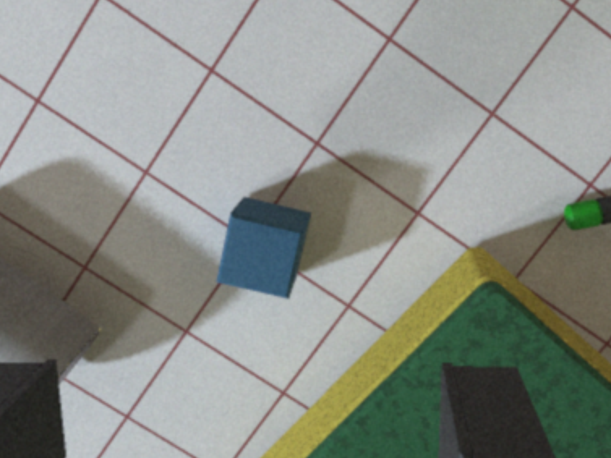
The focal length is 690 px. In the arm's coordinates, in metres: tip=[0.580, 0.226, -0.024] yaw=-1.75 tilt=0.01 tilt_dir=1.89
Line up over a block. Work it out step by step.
Block: pixel (263, 246)
Where the gripper would land: (300, 268)
Offset right in the picture: about -0.006 m
Offset up in the picture: about 0.012 m
Picture right, in the arm's axes = (cos(yaw), sin(yaw)) = (cos(-1.75), sin(-1.75)) = (-0.178, -0.984)
Picture up, in the arm's axes = (-sin(yaw), cos(yaw)) = (0.984, -0.178)
Move = offset right * picture right + offset up * picture up = -0.006 * (-0.178, -0.984) + 0.012 * (0.984, -0.178) = (0.013, 0.004) m
New position = tip + move = (0.580, 0.226) + (0.013, 0.004) = (0.593, 0.230) m
Length of the move = sqrt(0.013^2 + 0.004^2) = 0.014 m
Lined up before moving (within 0.02 m)? 0.014 < 0.02, so yes
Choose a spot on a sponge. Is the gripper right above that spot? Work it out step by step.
Sponge: pixel (383, 445)
Where the gripper would land: (300, 268)
Offset right in the picture: about 0.022 m
Offset up in the picture: about -0.033 m
Picture right, in the arm's axes = (cos(yaw), sin(yaw)) = (cos(-1.75), sin(-1.75)) = (-0.178, -0.984)
Picture up, in the arm's axes = (-sin(yaw), cos(yaw)) = (0.984, -0.178)
Move = offset right * picture right + offset up * picture up = 0.022 * (-0.178, -0.984) + (-0.033) * (0.984, -0.178) = (-0.036, -0.016) m
New position = tip + move = (0.580, 0.226) + (-0.036, -0.016) = (0.544, 0.210) m
Length of the move = sqrt((-0.036)^2 + (-0.016)^2) = 0.039 m
Lined up (within 0.02 m)? 0.039 >= 0.02, so no
